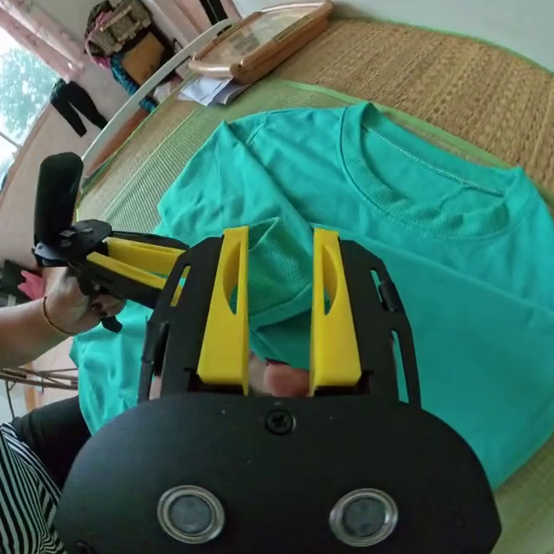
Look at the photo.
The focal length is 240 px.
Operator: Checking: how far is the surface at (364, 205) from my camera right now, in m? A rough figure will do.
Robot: 0.28 metres.
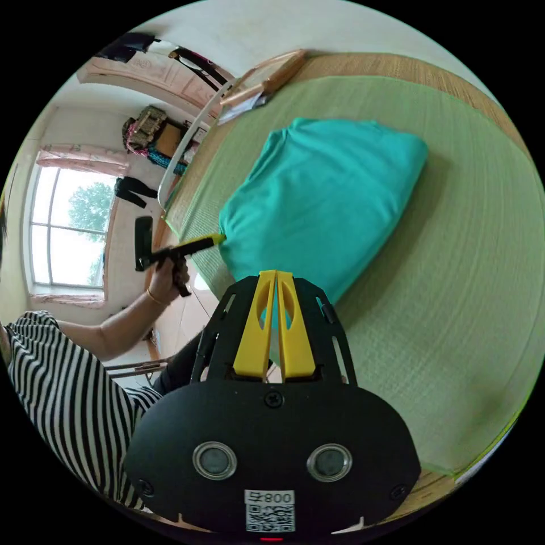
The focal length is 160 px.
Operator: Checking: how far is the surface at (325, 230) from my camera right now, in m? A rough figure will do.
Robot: 0.23 metres.
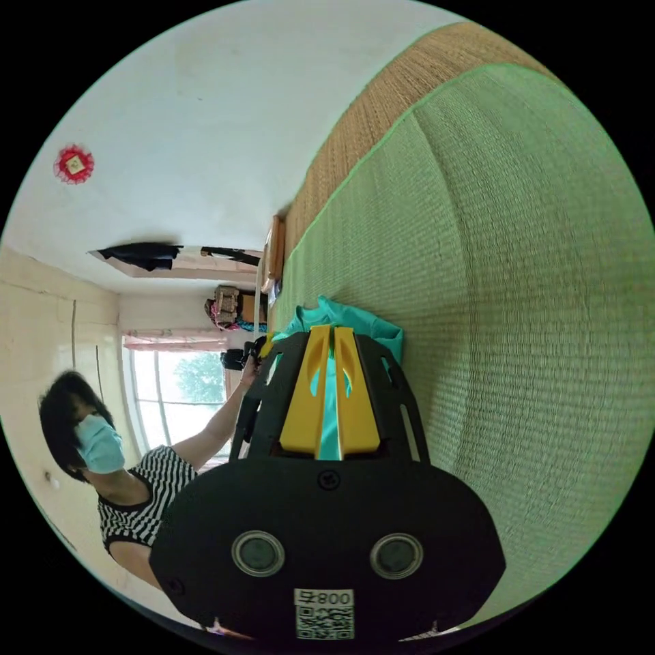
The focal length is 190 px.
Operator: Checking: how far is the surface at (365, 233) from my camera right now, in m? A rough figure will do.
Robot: 0.31 metres.
